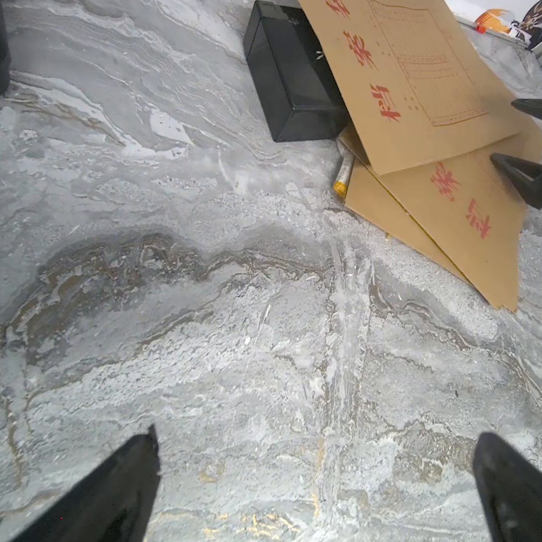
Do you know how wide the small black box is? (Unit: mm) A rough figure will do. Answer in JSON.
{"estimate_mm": 68}

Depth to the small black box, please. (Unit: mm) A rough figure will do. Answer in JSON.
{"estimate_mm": 282}

